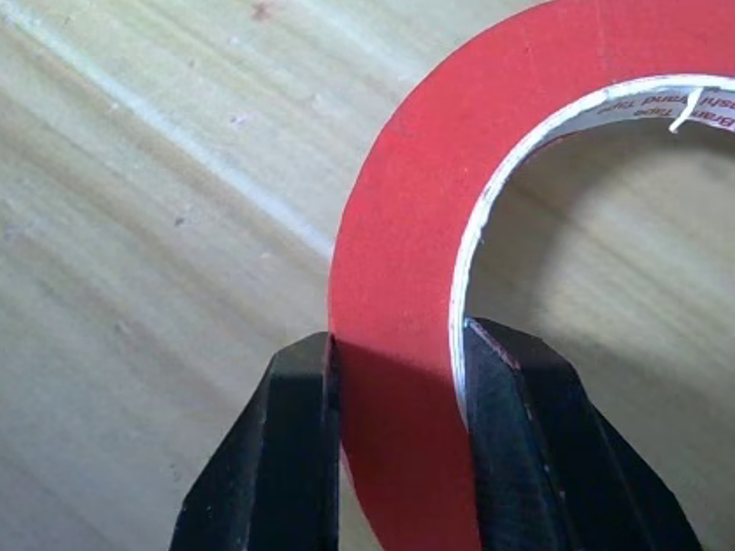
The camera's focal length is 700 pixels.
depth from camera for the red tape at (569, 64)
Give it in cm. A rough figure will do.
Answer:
11
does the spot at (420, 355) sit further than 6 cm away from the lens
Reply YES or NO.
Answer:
YES
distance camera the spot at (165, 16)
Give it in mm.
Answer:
140
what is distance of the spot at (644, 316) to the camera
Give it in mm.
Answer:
124
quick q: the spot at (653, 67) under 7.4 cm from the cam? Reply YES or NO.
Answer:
NO
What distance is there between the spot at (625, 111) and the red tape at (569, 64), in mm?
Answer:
14
